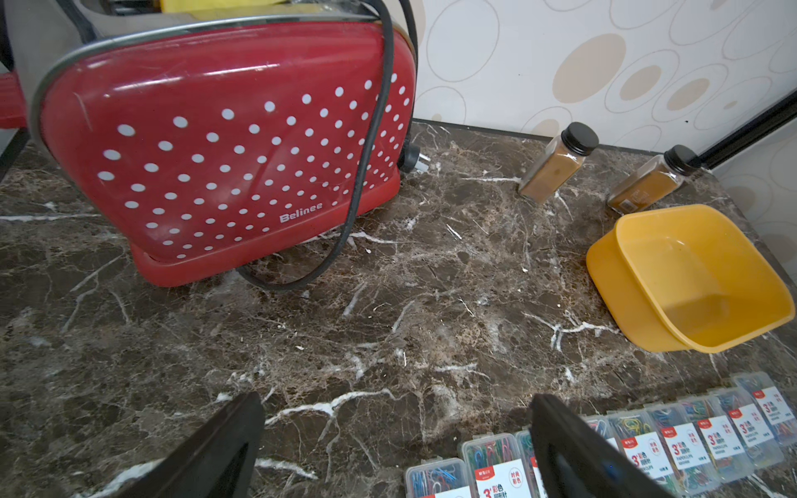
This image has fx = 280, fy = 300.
From the fingertips, how far forward (along the gripper axis) is the red dotted toaster?
[a] 48.2 centimeters
[b] 10.8 centimeters
[c] 17.8 centimeters
[d] 29.3 centimeters
b

How far sideways must you move the gripper to be aligned with the red dotted toaster?
[a] left by 10.8 centimeters
[b] right by 10.8 centimeters
a

As the gripper's camera sees it, which way, up or down, to aim at the red dotted toaster?
[a] down
[b] up
b

